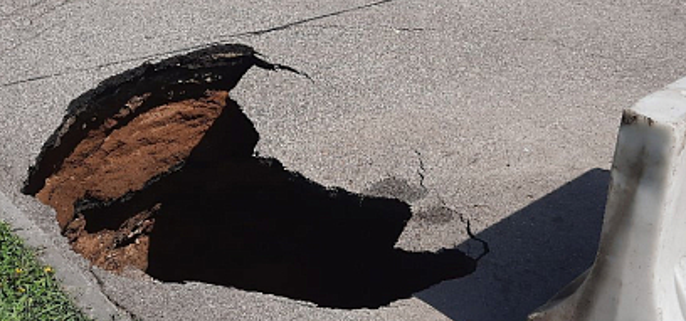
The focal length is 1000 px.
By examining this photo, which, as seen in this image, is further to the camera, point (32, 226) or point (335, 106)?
point (335, 106)

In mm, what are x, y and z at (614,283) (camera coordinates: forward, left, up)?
(3291, -889, -401)

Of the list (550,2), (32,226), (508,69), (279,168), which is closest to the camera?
(32,226)

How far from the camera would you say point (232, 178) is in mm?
6201

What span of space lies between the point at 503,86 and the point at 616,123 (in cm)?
76

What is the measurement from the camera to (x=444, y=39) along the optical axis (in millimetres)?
6801

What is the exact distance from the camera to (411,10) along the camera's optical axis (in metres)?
7.34

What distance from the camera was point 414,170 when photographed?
5091 millimetres

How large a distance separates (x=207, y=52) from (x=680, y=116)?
389cm

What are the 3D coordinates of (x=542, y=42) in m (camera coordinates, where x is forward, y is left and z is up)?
(6.80, -1.36, 0.80)

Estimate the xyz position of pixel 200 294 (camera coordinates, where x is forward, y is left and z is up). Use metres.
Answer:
(4.05, 0.57, -0.54)

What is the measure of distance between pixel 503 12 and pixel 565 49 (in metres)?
0.80

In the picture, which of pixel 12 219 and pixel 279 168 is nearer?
pixel 12 219

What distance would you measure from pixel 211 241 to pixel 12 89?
1667mm

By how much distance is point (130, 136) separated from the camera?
5.95 metres

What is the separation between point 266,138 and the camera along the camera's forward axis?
5.46 m

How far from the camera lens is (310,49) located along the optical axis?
6486 mm

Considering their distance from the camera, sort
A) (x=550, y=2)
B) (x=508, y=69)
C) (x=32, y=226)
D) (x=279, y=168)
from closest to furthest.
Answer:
(x=32, y=226), (x=279, y=168), (x=508, y=69), (x=550, y=2)

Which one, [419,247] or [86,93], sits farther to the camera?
[86,93]

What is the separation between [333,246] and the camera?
583 cm

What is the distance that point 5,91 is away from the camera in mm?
5711

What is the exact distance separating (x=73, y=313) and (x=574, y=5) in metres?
5.04

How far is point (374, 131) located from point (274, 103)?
685 millimetres
